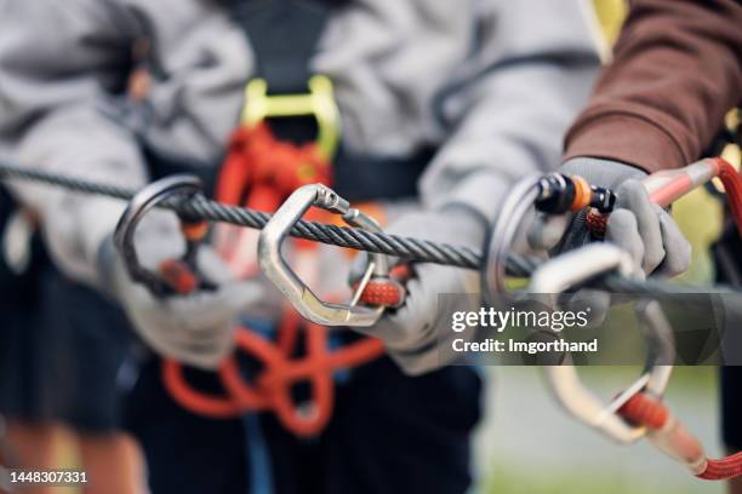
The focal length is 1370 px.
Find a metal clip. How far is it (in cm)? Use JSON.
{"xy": [568, 374], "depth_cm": 81.8}
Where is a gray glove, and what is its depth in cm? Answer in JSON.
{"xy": [426, 289], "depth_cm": 97.8}
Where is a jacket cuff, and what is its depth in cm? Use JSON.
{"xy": [625, 143], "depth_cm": 93.2}
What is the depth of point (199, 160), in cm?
128.4
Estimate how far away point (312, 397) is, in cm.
128.4
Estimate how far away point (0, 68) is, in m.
1.32
